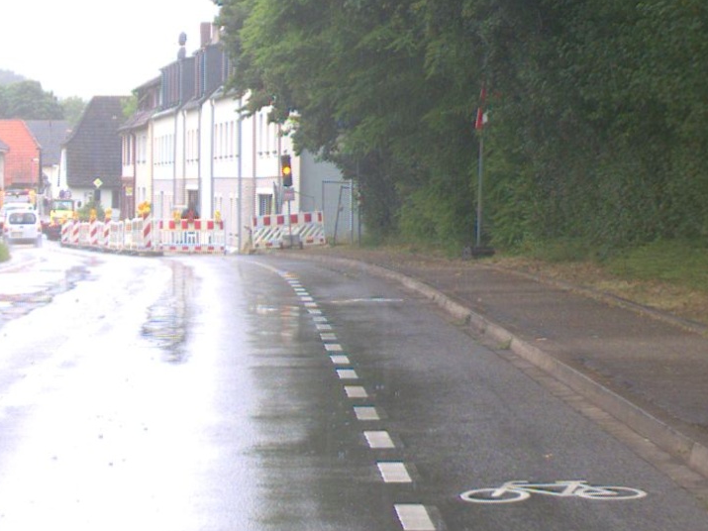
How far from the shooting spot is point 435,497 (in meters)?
14.9

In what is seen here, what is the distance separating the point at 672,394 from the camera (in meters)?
20.2

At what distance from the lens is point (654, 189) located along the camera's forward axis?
131 feet

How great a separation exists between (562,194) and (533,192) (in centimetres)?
600

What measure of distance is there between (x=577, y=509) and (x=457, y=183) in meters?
57.8

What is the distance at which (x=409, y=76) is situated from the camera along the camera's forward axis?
5742 cm

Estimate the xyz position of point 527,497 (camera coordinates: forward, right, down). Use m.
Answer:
(15.03, 0.77, 1.02)

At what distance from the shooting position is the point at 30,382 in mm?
22898

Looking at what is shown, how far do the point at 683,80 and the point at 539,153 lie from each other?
74.3 ft

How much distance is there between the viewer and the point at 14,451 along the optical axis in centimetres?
1744

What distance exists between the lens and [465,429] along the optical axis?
61.7 ft

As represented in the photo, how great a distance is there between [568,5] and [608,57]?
10.3 ft

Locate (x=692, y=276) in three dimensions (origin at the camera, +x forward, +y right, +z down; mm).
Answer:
(35538, 3543, 120)

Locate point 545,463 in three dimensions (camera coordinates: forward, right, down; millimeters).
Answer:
(16510, 925, 952)

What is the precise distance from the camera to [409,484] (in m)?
15.6

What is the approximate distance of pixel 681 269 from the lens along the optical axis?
36242 millimetres
